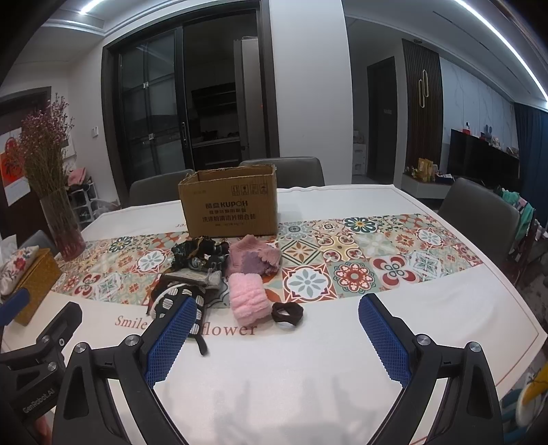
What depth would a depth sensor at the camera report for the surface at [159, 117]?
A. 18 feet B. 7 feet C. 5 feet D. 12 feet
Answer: C.
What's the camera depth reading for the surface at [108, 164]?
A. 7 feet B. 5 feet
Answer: B.
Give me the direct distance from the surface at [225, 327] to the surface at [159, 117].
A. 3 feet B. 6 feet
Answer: B.
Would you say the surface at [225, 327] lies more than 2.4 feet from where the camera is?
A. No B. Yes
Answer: A.
